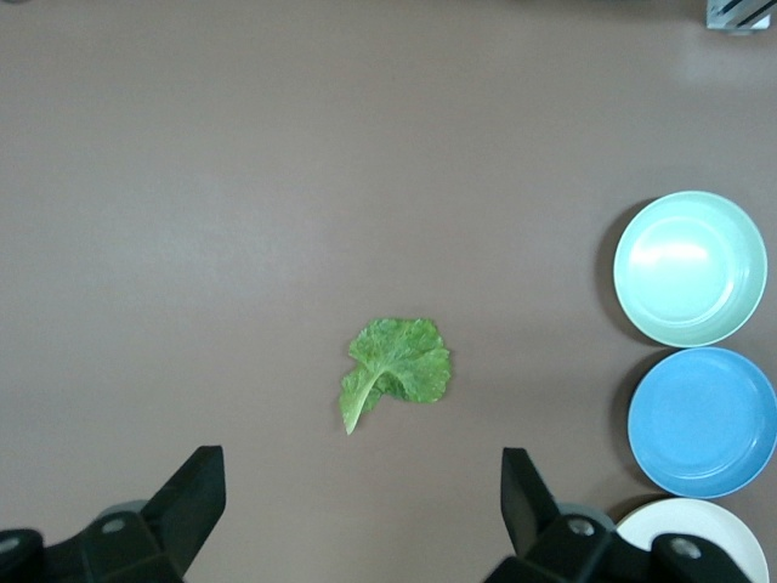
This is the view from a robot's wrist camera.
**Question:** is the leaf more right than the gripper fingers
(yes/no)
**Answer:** yes

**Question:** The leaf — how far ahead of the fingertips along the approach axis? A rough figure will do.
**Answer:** approx. 44 cm

